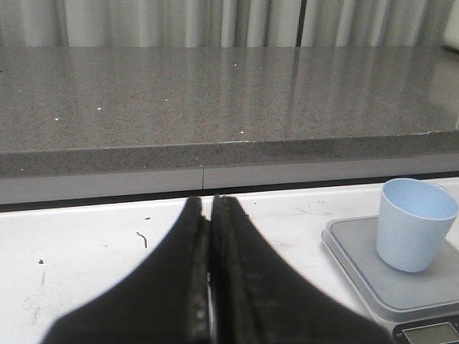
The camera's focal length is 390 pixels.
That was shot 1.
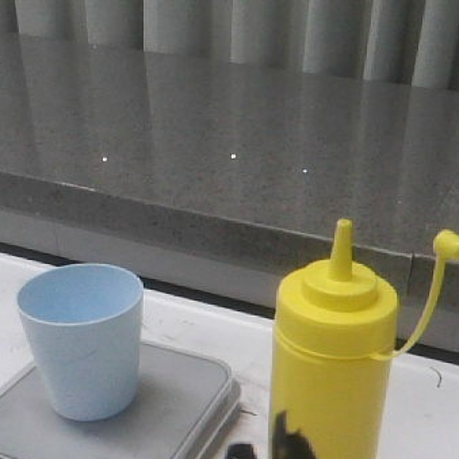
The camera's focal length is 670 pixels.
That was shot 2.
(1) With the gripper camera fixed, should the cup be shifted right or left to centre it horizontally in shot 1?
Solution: left
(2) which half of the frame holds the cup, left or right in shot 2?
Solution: left
